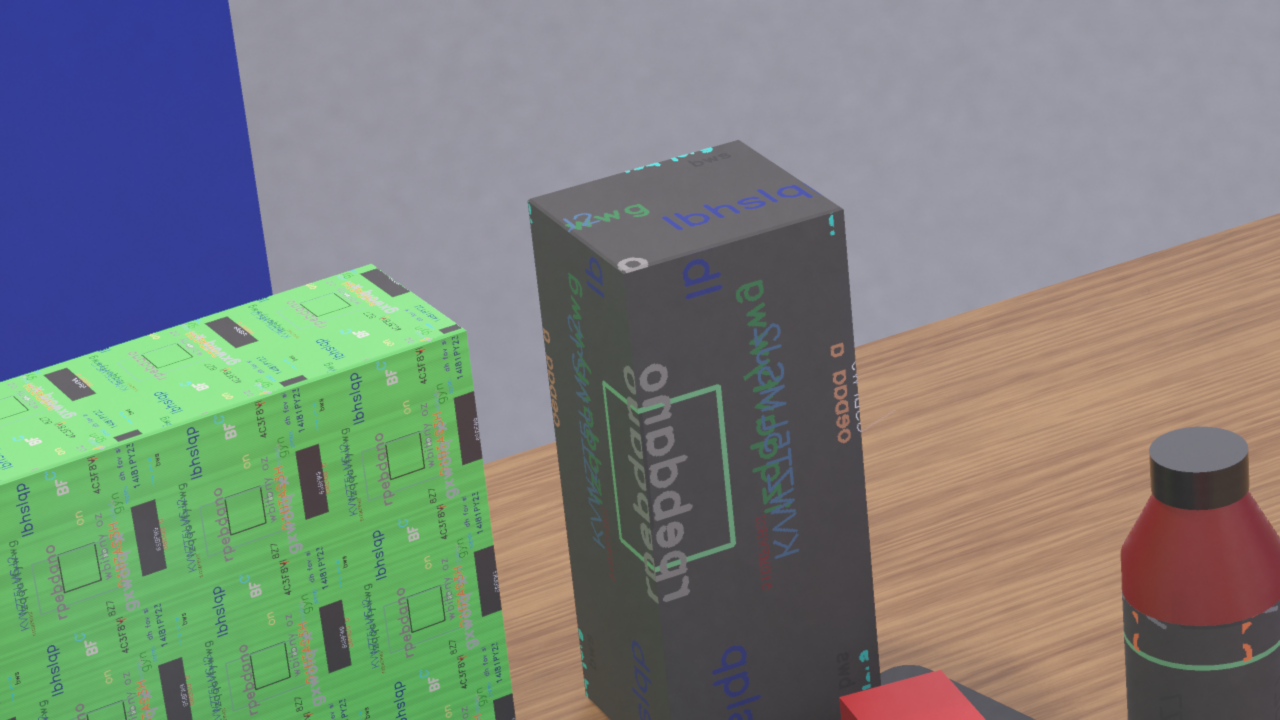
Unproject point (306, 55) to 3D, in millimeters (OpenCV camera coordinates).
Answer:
(-331, -302, 3796)

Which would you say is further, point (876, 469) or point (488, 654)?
point (876, 469)

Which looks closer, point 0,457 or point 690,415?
point 0,457

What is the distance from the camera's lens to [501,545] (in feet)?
4.596

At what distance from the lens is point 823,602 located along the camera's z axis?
4.065 feet

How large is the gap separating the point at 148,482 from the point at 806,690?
0.276 metres

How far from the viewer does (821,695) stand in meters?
1.252

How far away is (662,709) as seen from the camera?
1233mm

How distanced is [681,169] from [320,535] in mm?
198

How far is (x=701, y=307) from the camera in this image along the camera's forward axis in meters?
1.177

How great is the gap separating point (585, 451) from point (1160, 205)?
2103mm

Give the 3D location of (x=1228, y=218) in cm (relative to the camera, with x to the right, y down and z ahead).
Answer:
(49.8, -12.0, 324.0)

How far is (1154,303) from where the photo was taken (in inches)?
60.28

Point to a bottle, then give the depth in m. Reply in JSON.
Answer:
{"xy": [1201, 587], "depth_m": 1.160}

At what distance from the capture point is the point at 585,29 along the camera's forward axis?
378.7 centimetres

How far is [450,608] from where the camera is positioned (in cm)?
113.2

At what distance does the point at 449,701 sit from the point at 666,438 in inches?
4.37

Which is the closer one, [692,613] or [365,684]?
[365,684]
